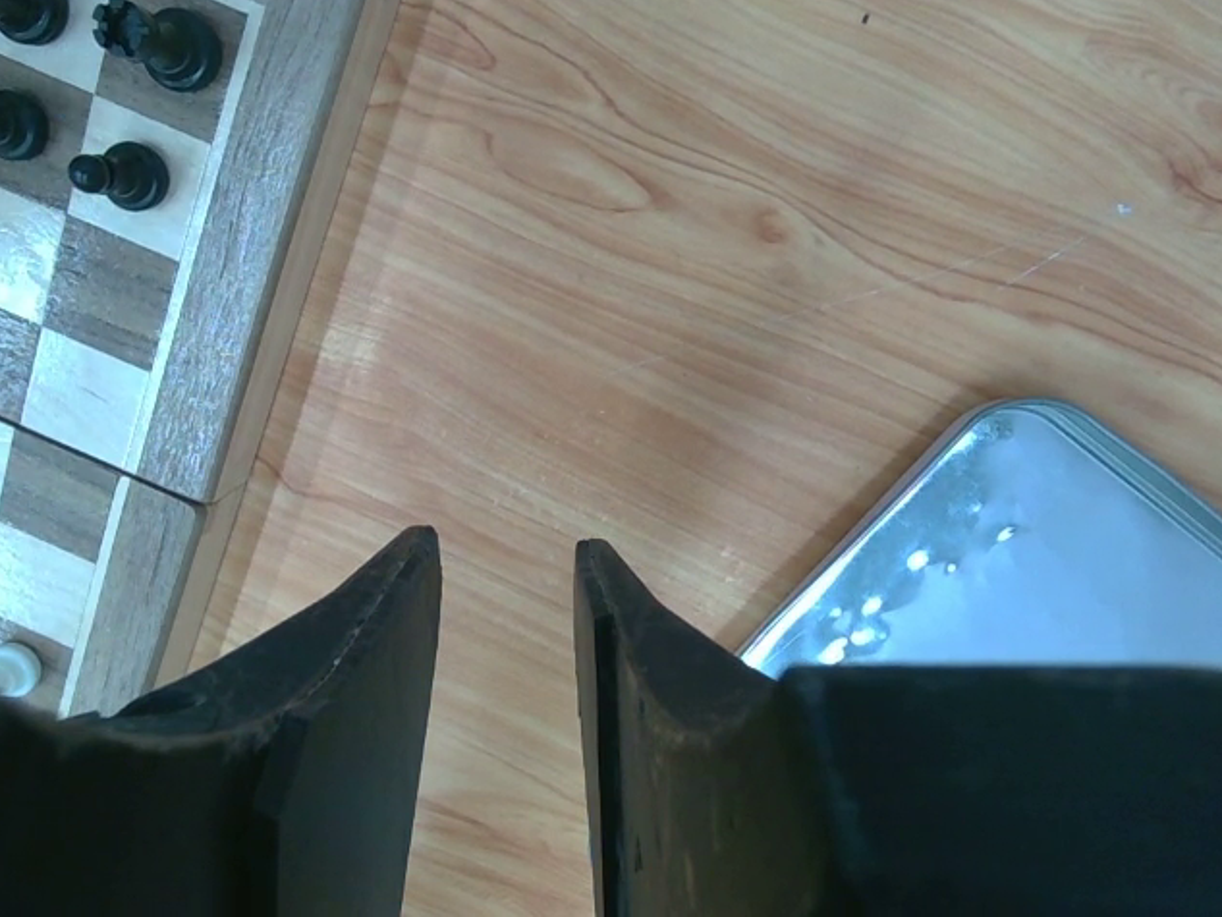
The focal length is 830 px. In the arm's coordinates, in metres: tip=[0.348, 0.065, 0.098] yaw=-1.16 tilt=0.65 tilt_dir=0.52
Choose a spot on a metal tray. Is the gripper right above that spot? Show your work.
Metal tray: at (1041, 555)
Going straight down, the gripper lands at: (545, 443)
Offset right in the image ≈ 0.133 m
Offset up in the image ≈ -0.028 m
Image right, in the arm's axes = (cos(yaw), sin(yaw)) = (cos(-1.16), sin(-1.16)) = (0.399, -0.917)
Image up, in the arm's axes = (-sin(yaw), cos(yaw)) = (0.917, 0.399)
Move = offset right * image right + offset up * image up = 0.133 * (0.399, -0.917) + (-0.028) * (0.917, 0.399) = (0.027, -0.133) m
New position = tip + move = (0.348, 0.065) + (0.027, -0.133) = (0.375, -0.068) m
Length of the move = sqrt(0.027^2 + (-0.133)^2) = 0.136 m
Lined up (within 0.02 m)? 0.136 >= 0.02, so no
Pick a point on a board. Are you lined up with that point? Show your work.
Board: at (35, 309)
Going straight down, the gripper lands at: (545, 443)
Offset right in the image ≈ -0.128 m
Offset up in the image ≈ 0.040 m
Image right, in the arm's axes = (cos(yaw), sin(yaw)) = (cos(-1.16), sin(-1.16)) = (0.399, -0.917)
Image up, in the arm's axes = (-sin(yaw), cos(yaw)) = (0.917, 0.399)
Move = offset right * image right + offset up * image up = -0.128 * (0.399, -0.917) + 0.040 * (0.917, 0.399) = (-0.014, 0.133) m
New position = tip + move = (0.348, 0.065) + (-0.014, 0.133) = (0.334, 0.198) m
Length of the move = sqrt((-0.014)^2 + 0.133^2) = 0.134 m
Lined up (within 0.02 m)? 0.134 >= 0.02, so no
